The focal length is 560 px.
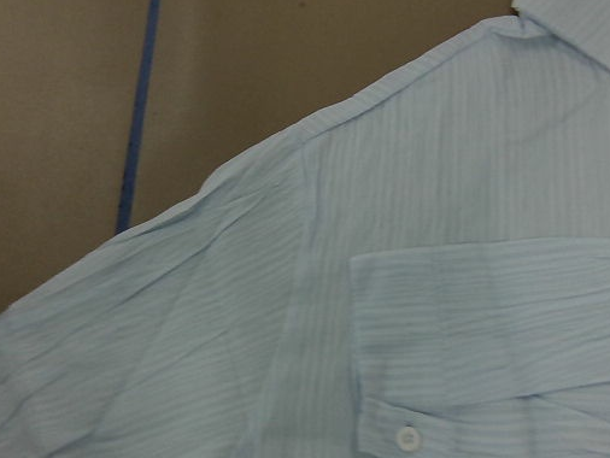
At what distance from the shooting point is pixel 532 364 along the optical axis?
0.935 ft

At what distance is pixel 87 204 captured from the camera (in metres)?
0.401

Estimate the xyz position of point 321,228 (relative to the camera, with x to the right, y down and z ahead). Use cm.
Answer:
(1.0, 0.0, 34.3)

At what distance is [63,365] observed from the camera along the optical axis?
36.8cm

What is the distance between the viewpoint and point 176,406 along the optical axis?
0.338 metres

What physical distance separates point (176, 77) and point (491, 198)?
24.0 cm

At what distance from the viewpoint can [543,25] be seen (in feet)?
1.090

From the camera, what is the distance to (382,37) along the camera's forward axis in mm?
371

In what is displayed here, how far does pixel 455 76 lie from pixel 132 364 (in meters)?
0.271

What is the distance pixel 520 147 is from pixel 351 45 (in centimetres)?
13.4

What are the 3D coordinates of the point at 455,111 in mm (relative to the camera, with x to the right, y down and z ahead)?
(92, -72, 339)

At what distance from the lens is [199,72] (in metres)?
0.407

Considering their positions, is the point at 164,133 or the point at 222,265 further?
the point at 164,133

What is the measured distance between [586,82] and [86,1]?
1.253 ft

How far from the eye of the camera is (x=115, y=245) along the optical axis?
14.99 inches

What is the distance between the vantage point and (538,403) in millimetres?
279

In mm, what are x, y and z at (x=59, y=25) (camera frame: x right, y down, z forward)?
(-197, -163, 462)

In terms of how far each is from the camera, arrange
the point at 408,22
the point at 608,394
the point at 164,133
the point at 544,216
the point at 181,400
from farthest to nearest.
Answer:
the point at 164,133 > the point at 408,22 > the point at 181,400 > the point at 544,216 > the point at 608,394

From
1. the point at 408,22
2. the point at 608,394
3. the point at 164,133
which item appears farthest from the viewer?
the point at 164,133

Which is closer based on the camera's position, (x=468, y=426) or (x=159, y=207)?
(x=468, y=426)

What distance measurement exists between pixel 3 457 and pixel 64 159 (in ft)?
0.670

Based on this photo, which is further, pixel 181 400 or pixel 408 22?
pixel 408 22

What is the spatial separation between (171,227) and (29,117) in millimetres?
165
